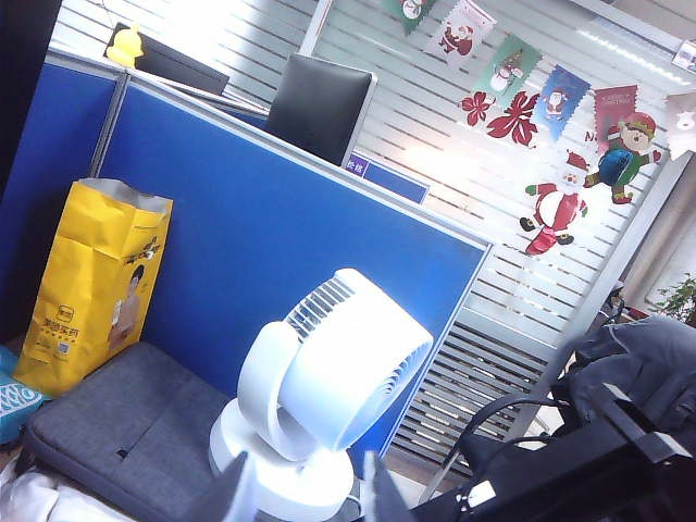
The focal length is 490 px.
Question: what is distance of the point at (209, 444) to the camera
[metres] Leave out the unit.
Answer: 0.642

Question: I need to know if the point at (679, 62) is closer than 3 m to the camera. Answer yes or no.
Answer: yes

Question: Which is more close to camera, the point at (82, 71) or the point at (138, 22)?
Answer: point at (82, 71)

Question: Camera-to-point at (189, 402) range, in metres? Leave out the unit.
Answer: 0.696

